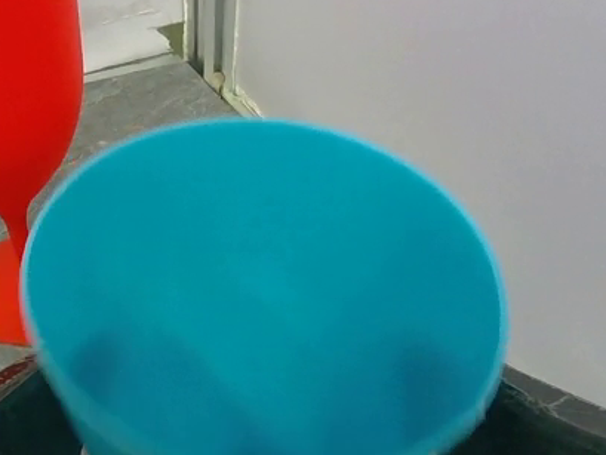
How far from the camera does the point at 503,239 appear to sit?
31.5 cm

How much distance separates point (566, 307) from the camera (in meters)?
0.292

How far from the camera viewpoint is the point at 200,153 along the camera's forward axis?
12.0cm

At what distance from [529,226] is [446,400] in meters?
0.213

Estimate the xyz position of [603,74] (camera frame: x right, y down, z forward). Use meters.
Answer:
(0.122, -0.061, 0.249)

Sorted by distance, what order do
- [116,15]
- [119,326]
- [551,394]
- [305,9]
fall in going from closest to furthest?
[551,394] < [119,326] < [305,9] < [116,15]

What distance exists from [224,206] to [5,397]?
0.192ft

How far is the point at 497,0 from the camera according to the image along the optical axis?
0.280 m

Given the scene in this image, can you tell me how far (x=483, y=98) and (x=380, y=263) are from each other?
20.4 cm

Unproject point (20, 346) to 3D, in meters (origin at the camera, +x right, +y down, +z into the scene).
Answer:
(-0.135, 0.056, 0.264)

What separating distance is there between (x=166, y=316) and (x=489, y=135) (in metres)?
0.225

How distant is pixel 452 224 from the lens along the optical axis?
11.0cm

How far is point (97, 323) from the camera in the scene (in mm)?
114

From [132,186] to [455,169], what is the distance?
0.248 meters

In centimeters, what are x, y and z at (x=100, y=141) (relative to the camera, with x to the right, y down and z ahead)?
(-13.5, -5.7, 38.1)

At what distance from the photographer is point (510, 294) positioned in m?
0.320

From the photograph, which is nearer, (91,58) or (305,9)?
(305,9)

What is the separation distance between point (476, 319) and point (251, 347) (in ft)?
0.196

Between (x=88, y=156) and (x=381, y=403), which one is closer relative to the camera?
(x=381, y=403)

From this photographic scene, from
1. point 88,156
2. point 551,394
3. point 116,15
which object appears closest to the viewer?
point 551,394

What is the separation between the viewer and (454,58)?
310 millimetres

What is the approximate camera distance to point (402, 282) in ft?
0.396

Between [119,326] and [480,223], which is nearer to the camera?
[119,326]
